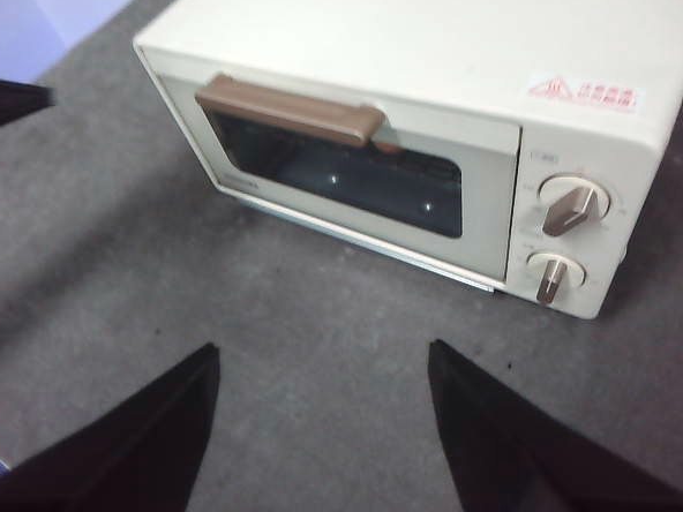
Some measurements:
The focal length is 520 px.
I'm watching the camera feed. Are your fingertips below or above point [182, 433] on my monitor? Above.
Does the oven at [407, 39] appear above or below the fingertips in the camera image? Above.
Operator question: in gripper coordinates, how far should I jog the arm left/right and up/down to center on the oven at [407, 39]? Right 5.2 cm and up 6.7 cm.
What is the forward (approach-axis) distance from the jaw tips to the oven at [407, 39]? About 24.1 cm.
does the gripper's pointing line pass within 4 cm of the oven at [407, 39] no
